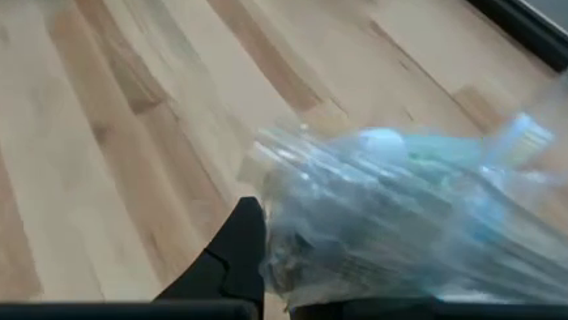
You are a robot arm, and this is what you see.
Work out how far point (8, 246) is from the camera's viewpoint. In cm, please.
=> 34.3
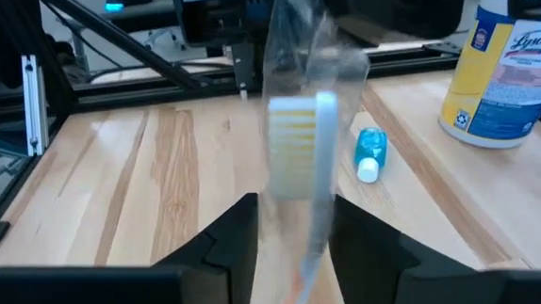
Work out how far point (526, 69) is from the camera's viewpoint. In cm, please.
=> 33.5
